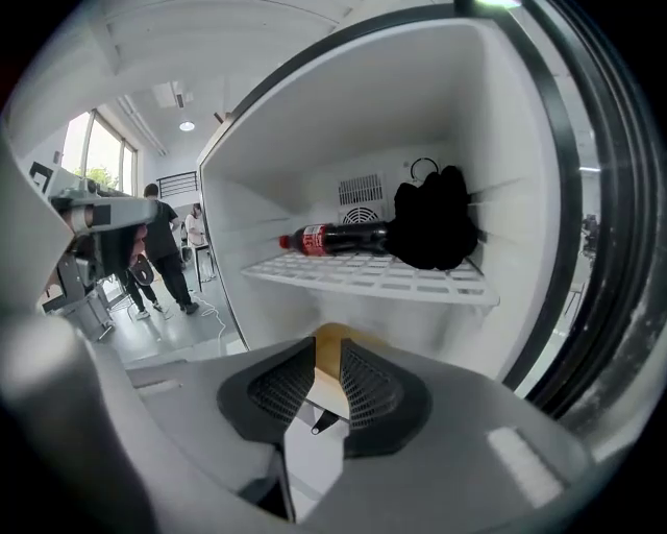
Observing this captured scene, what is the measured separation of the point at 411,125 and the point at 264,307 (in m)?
0.41

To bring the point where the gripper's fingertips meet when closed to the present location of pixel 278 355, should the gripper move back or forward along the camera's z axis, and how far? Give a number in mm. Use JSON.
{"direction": "back", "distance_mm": 31}

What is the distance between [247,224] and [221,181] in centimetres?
9.2

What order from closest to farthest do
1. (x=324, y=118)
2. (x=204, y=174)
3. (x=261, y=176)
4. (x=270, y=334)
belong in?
(x=324, y=118) → (x=204, y=174) → (x=261, y=176) → (x=270, y=334)

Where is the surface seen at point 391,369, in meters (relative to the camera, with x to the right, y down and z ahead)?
(0.028, 0.052, 0.064)

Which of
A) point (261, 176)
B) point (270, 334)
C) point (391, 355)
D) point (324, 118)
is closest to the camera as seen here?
point (391, 355)

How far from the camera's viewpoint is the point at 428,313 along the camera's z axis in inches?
10.86

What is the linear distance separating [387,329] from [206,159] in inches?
18.69

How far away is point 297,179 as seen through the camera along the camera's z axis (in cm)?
33.6

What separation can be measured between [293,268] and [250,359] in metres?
0.18

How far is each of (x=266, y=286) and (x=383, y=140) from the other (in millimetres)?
349

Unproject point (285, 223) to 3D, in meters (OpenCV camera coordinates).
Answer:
(-0.111, -0.091, 0.355)

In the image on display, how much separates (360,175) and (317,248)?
0.16 meters

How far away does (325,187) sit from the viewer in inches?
12.50

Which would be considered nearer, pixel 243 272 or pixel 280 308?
pixel 243 272

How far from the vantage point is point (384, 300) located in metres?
0.33

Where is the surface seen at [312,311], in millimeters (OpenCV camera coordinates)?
(-58, 143, 442)

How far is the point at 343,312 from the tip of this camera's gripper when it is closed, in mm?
303

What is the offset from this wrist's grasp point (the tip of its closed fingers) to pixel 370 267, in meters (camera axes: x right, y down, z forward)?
(0.057, -0.046, 0.095)

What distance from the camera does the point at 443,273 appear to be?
14.8cm

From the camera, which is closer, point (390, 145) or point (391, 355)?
point (391, 355)

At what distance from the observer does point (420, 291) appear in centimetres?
12.8

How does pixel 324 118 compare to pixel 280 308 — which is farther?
pixel 280 308

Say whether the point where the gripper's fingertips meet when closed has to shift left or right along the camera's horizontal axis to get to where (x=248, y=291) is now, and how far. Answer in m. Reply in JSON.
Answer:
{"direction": "left", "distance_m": 0.159}

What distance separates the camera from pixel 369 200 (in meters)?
0.28

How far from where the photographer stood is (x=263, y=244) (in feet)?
1.03

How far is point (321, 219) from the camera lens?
34.5 cm
